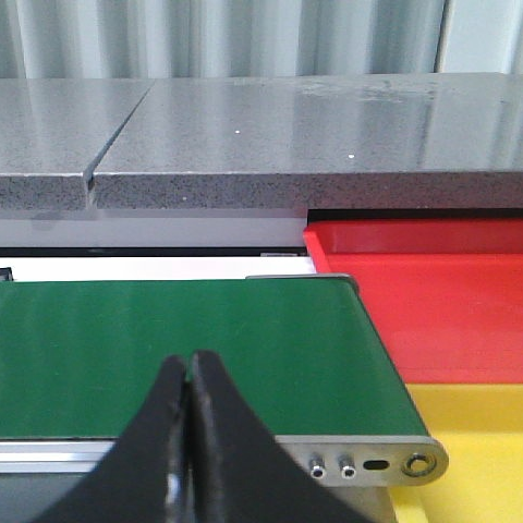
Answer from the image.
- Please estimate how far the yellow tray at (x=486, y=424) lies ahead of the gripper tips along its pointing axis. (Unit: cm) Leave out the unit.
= 17.8
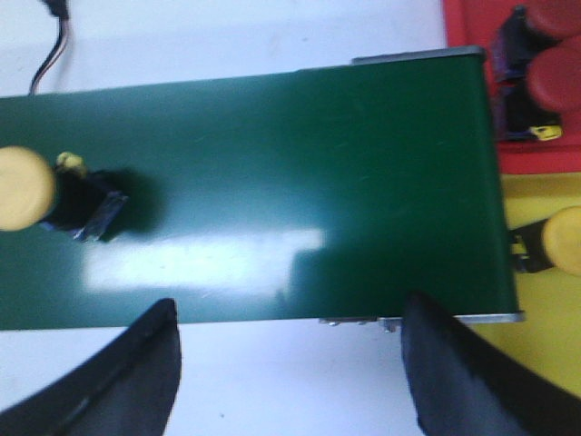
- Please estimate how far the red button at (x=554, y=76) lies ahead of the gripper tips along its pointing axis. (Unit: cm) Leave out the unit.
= 16.4
